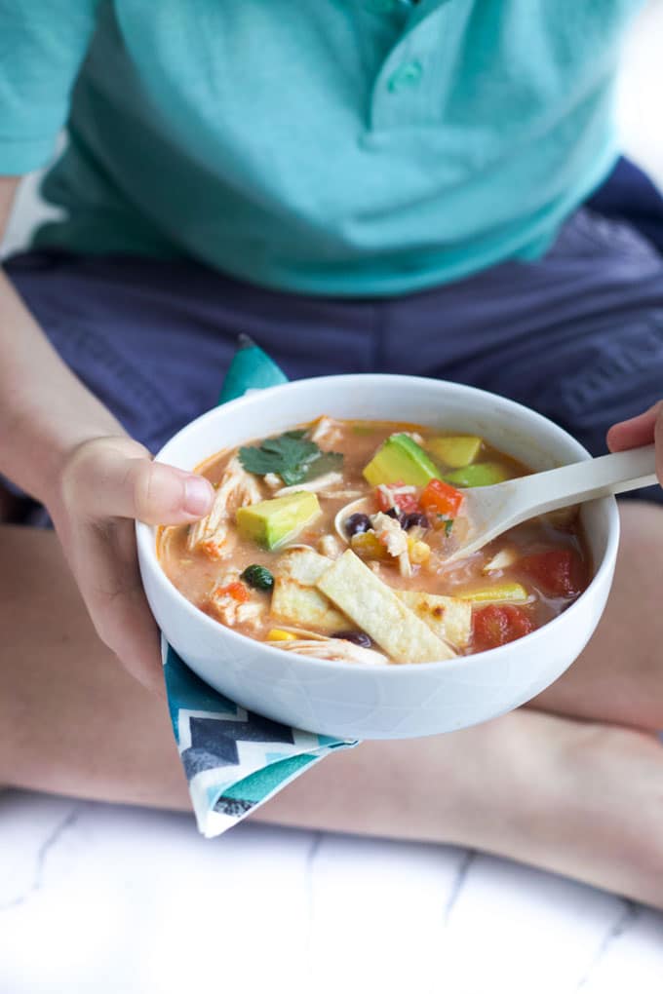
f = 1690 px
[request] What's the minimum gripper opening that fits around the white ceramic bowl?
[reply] 152 millimetres.
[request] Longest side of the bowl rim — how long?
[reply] 160 millimetres.
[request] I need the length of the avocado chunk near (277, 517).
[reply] 30 millimetres.
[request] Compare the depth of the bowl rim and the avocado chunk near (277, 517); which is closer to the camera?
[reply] The bowl rim.
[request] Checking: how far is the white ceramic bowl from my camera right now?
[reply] 525 millimetres.
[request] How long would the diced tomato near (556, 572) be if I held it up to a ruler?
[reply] 24 millimetres.
